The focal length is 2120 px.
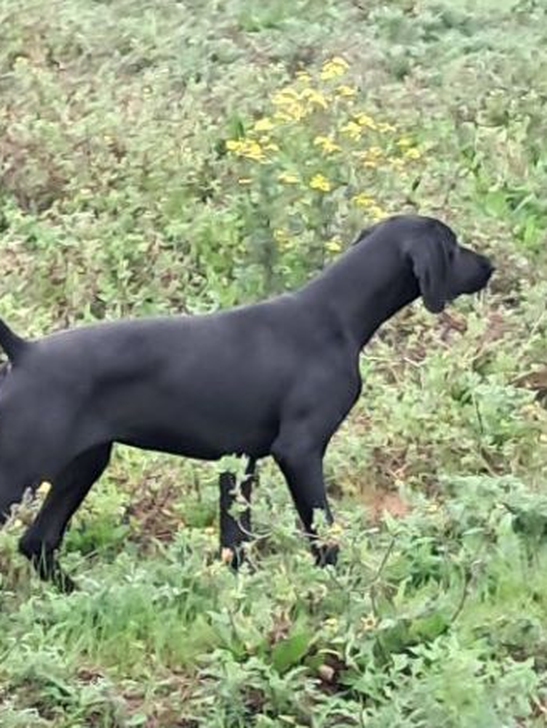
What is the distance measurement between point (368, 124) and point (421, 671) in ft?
13.0

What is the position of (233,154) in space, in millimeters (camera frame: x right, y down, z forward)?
(-168, -872, 8967)

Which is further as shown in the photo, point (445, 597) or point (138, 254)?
point (138, 254)

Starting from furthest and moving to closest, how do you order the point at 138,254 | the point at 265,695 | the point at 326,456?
the point at 138,254, the point at 326,456, the point at 265,695

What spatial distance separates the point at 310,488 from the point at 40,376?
802 mm

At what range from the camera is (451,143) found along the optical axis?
31.3 ft

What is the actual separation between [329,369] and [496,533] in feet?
2.72

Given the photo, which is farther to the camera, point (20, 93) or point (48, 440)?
point (20, 93)

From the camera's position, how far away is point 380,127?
8.98 metres

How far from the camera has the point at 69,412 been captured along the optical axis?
17.7 feet

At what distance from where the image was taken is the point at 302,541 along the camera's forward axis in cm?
580

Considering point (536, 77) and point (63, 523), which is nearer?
point (63, 523)

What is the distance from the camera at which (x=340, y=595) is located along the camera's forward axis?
5454mm

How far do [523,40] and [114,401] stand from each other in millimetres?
6152

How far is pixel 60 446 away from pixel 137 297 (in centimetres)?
265

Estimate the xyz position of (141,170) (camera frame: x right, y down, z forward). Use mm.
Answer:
(-548, -802, 8922)

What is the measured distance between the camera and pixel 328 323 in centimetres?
573

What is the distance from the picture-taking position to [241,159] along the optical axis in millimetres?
8926

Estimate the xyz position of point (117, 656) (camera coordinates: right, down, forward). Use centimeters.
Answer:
(-40, 75, 543)

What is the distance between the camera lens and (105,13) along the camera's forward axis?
11349 mm

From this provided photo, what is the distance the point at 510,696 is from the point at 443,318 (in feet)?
10.5

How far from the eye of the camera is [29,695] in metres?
5.22

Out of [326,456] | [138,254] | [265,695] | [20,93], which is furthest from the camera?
[20,93]
